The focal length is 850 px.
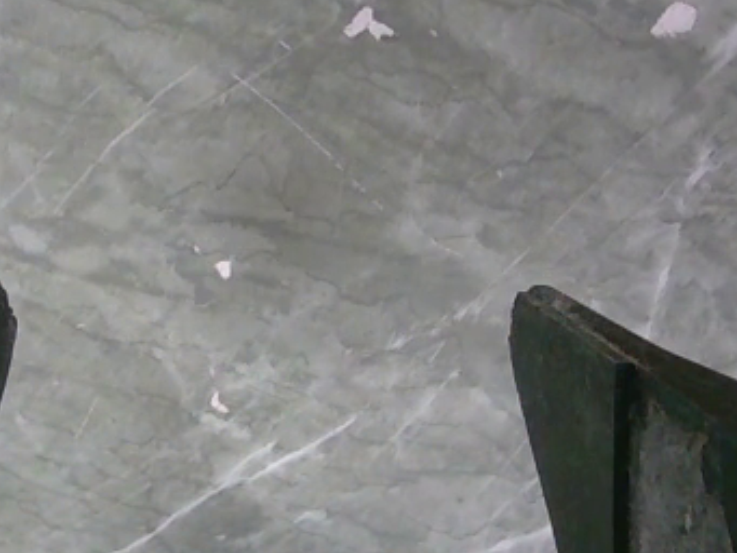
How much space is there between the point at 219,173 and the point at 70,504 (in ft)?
0.315

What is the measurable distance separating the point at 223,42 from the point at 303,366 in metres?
0.083

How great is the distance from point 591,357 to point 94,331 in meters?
0.134

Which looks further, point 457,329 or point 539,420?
point 457,329

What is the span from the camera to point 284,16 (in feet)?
0.633

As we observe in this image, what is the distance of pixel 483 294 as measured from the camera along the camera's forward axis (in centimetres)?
21.7

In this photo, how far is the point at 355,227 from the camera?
0.685ft

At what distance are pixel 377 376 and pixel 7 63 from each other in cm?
11.8

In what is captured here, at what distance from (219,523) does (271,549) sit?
1.6cm

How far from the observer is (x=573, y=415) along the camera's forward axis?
12.6 centimetres

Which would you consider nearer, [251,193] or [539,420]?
[539,420]

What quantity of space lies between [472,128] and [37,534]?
15.3 centimetres

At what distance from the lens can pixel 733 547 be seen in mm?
85

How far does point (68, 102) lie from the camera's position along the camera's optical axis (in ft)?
0.632

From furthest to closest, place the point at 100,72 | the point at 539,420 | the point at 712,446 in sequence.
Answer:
the point at 100,72, the point at 539,420, the point at 712,446

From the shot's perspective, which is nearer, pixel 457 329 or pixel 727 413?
pixel 727 413

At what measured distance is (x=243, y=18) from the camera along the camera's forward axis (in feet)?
0.630

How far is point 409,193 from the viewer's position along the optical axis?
0.208 m

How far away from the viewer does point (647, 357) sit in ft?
0.366

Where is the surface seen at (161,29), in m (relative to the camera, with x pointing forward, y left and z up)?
(0.191, 0.048, 0.058)

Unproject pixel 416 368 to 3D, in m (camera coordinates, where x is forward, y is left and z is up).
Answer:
(0.221, -0.012, -0.023)

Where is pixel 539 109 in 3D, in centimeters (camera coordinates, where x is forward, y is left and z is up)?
(20.6, -4.1, 4.0)

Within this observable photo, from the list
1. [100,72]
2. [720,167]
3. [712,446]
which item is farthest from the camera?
[720,167]
